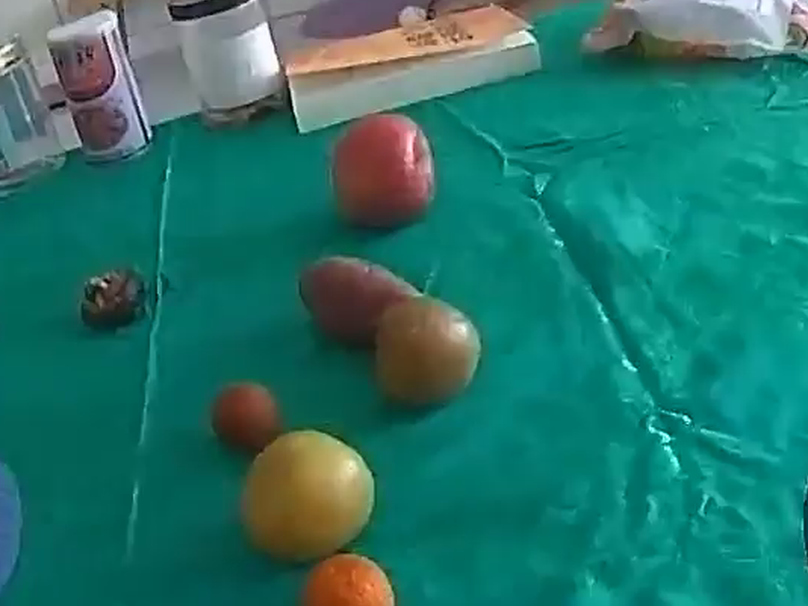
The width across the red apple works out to 60 mm.
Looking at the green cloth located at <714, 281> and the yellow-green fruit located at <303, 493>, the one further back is the green cloth.
